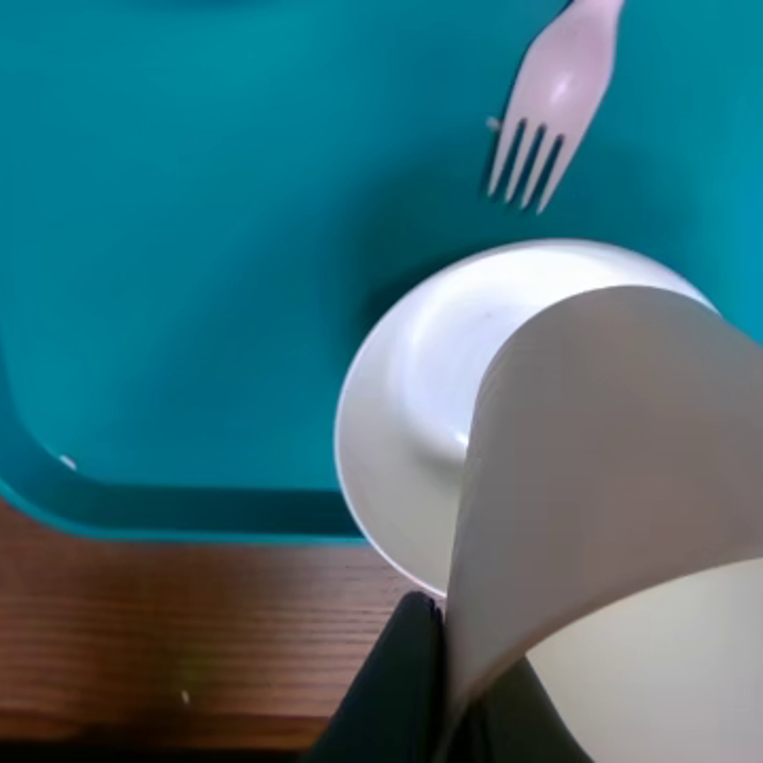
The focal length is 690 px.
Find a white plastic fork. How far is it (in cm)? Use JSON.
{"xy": [562, 81], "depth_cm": 19.6}
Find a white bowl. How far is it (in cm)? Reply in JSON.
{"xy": [435, 340], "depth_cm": 21.1}
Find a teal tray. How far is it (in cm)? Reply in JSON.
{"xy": [185, 168], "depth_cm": 20.9}
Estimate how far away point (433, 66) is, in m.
0.200
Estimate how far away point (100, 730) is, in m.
0.302
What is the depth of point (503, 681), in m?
0.068
